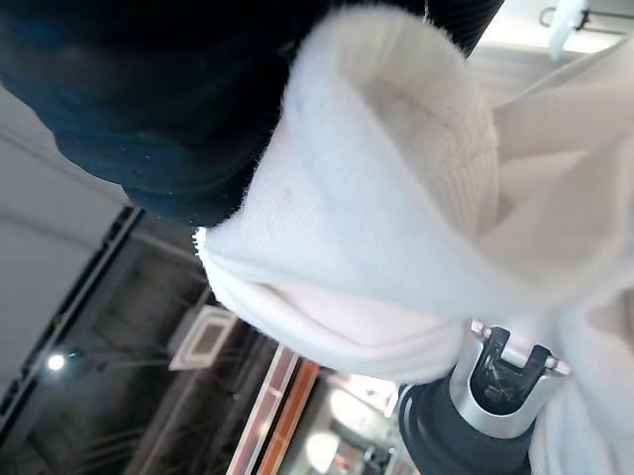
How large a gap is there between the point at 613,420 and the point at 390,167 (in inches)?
5.38

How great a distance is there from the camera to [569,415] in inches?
5.95

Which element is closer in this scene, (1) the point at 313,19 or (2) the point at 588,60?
(1) the point at 313,19

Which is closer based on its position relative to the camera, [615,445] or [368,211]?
[368,211]

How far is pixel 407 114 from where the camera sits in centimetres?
6.4

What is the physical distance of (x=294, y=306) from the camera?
9.5 centimetres

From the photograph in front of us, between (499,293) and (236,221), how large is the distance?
0.190 ft

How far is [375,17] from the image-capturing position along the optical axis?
0.067m

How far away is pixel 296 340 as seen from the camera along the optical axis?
9.4cm

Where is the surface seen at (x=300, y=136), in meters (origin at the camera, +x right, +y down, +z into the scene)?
(0.000, -0.022, 0.059)

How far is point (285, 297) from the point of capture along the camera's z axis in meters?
0.094

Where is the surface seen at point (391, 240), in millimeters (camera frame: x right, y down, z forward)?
(18, -2, 62)

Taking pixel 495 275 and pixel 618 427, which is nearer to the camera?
pixel 495 275

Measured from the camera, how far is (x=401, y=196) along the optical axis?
0.061 meters

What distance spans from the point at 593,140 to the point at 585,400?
0.353 feet

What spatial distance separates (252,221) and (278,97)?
28 millimetres

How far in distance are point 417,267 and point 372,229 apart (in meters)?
0.012

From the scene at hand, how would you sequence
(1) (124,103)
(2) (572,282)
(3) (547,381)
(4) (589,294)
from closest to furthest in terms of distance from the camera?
(1) (124,103) → (2) (572,282) → (4) (589,294) → (3) (547,381)

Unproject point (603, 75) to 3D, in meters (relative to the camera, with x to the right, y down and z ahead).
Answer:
(0.101, -0.060, 0.103)

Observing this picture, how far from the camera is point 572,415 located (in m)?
0.148

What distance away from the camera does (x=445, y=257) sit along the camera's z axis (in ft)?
0.190

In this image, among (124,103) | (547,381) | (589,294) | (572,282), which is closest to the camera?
(124,103)
